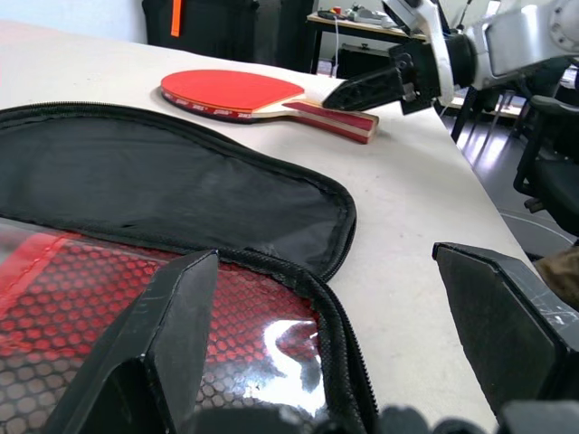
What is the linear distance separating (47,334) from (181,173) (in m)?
0.157

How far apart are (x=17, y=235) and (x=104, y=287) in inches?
1.95

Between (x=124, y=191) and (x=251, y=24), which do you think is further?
(x=251, y=24)

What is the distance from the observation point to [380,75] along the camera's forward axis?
0.342m

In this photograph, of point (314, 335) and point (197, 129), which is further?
point (197, 129)

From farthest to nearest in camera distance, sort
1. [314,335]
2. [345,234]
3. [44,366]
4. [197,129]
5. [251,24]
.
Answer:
[251,24]
[197,129]
[345,234]
[314,335]
[44,366]

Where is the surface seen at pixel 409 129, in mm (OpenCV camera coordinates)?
(132, -101, 397)

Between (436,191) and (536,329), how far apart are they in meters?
0.242

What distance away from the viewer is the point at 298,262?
18.8 centimetres

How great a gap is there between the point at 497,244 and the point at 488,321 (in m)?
0.189

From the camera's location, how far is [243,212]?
223mm

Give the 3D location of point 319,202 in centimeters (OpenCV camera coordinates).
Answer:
(2.0, -1.2, 24.3)

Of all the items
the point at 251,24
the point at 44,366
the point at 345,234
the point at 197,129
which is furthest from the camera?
the point at 251,24

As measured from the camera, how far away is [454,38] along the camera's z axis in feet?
1.080

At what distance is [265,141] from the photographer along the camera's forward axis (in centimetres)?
32.1

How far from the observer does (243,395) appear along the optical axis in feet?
0.380

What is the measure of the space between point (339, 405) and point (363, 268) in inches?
3.41

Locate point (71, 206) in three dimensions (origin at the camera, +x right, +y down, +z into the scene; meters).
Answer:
(-0.123, -0.008, 0.200)

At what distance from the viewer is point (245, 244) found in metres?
0.194

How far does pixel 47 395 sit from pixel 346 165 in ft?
0.837

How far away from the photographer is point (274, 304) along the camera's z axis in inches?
5.86

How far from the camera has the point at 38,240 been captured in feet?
0.480

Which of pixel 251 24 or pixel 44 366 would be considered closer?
pixel 44 366
